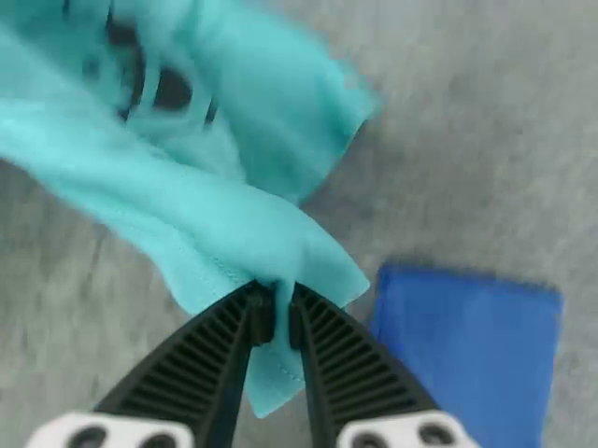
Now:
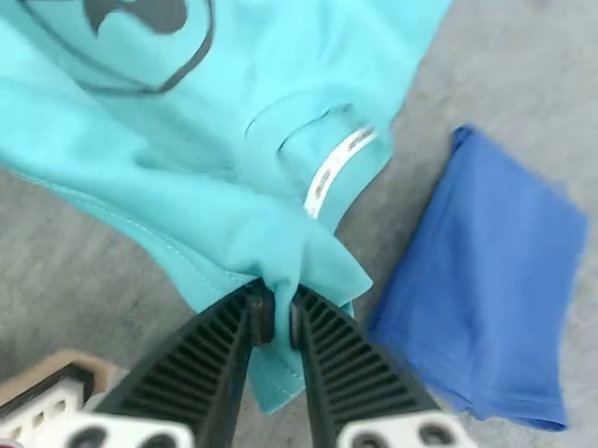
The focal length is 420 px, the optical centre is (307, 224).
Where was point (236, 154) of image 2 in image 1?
hidden
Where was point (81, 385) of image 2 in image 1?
out of view
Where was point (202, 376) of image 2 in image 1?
on the gripper
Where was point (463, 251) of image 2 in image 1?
hidden
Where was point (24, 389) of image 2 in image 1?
out of view
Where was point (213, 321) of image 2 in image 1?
on the gripper
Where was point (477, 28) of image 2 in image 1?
[383, 161]
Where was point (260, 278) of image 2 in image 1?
moved
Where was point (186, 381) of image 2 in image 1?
on the gripper
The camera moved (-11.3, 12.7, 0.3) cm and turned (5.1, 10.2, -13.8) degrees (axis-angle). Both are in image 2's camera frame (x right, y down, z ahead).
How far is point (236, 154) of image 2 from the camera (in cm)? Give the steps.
Match in image 1: hidden, so can't triangulate
Depth by eye ≈ 21.5 cm
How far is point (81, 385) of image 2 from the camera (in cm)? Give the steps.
Match in image 1: out of view, so can't triangulate
Depth by eye ≈ 20.7 cm
